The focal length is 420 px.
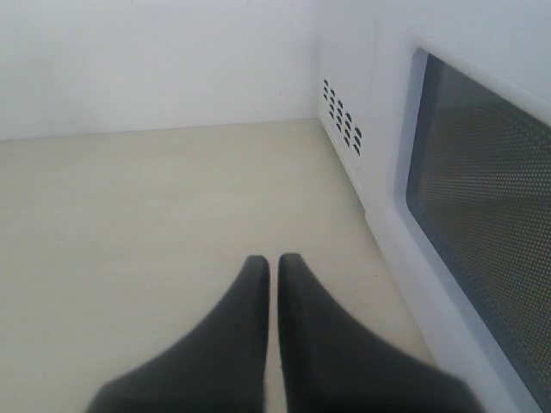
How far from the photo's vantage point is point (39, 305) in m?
0.351

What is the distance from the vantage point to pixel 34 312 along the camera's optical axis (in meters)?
0.345

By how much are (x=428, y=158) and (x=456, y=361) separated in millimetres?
133

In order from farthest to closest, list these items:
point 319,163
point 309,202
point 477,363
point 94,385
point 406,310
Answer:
point 319,163
point 309,202
point 406,310
point 94,385
point 477,363

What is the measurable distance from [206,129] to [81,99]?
179 millimetres

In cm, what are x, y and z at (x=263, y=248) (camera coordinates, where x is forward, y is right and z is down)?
(40.7, -1.0, 5.9)

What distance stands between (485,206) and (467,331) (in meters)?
0.077

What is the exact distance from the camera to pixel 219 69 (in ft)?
1.998

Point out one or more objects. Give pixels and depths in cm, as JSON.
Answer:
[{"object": "white wall", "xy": [154, 59], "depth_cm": 59.1}]

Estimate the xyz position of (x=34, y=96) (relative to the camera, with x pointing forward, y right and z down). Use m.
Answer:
(0.600, -0.336, -0.127)

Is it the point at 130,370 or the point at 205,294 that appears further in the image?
the point at 205,294

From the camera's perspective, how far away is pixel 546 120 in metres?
0.177

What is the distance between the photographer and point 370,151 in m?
0.387

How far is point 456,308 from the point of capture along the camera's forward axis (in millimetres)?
267

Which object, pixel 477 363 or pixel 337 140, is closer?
pixel 477 363

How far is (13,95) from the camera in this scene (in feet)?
1.954

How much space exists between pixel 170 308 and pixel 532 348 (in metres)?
0.252

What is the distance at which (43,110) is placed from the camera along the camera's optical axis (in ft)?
2.010
